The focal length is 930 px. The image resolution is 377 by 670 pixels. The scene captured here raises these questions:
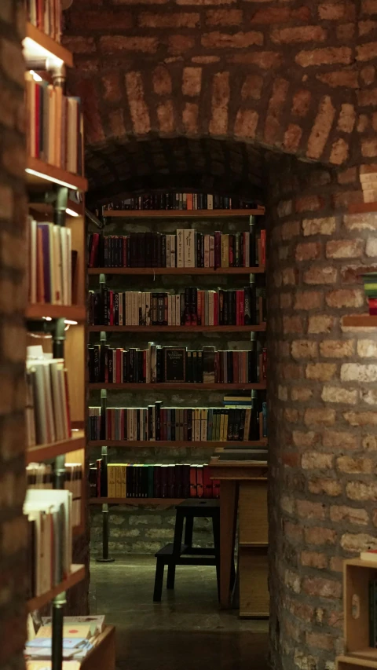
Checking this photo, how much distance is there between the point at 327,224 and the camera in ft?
13.3

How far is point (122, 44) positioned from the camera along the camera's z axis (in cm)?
402

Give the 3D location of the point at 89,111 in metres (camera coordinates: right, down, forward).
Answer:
(-0.43, -0.97, 4.02)

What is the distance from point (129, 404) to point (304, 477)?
354cm

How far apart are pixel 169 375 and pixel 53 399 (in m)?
4.47

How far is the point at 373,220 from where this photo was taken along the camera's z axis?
13.0 feet

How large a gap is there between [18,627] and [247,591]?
12.3 ft

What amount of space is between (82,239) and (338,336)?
142 centimetres

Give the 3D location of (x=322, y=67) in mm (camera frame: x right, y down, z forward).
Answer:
(569, -1134, 3953)

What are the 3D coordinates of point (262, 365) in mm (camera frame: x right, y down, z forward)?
(562, 232, 7043)

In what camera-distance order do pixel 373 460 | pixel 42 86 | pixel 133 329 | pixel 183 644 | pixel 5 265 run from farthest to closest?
pixel 133 329, pixel 183 644, pixel 373 460, pixel 42 86, pixel 5 265

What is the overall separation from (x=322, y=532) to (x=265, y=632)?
5.08 ft

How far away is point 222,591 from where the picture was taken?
19.3ft

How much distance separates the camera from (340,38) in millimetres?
3963

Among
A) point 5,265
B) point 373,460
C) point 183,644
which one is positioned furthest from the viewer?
point 183,644

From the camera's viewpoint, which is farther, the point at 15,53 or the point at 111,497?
the point at 111,497

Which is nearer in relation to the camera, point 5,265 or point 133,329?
point 5,265

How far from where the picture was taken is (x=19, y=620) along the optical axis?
2105 millimetres

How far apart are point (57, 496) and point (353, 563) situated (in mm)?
1104

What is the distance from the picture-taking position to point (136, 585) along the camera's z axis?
21.4 feet

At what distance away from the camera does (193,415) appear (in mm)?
7180

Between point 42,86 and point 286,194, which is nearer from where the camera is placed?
point 42,86

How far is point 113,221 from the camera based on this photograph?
7.57 metres
